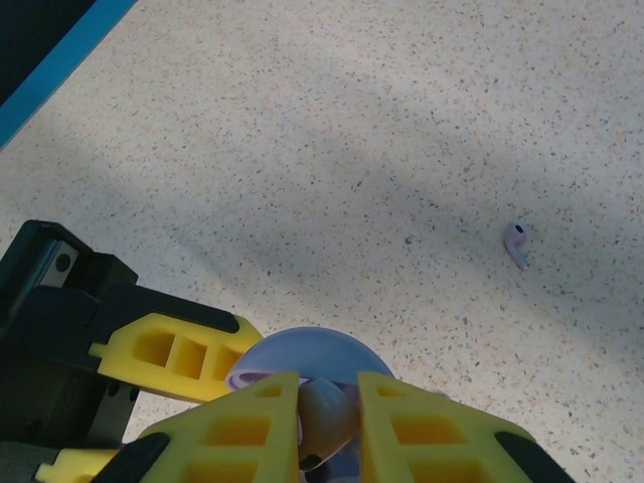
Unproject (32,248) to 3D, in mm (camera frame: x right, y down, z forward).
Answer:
(-91, 1, 121)

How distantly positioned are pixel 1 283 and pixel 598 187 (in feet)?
1.11

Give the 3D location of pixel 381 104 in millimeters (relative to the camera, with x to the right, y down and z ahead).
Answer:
(52, -125, 347)

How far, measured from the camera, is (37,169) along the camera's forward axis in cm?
43.9

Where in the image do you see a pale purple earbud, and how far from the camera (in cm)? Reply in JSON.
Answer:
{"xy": [332, 423], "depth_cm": 8.6}

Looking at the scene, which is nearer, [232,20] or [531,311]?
[531,311]

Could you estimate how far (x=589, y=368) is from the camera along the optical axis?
248 mm

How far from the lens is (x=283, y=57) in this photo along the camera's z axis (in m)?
0.39

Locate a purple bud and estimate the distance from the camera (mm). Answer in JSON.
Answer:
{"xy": [516, 243], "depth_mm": 277}

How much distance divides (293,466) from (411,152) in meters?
0.29

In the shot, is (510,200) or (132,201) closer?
(510,200)

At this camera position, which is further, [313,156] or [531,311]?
[313,156]

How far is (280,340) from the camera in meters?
0.10

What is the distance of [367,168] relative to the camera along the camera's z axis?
33.2 cm

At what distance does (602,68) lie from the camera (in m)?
0.30

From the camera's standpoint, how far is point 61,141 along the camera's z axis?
1.455 ft

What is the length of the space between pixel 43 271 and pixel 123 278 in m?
0.03

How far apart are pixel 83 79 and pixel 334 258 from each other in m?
0.39

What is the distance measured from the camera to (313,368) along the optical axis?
0.319ft
